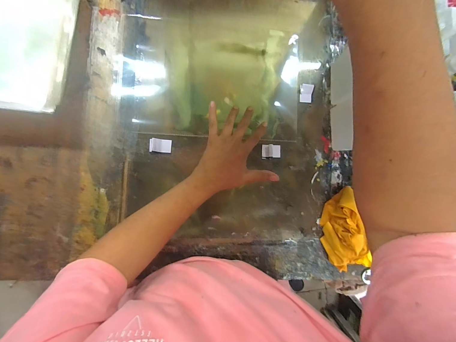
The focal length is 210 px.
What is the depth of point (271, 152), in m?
0.44
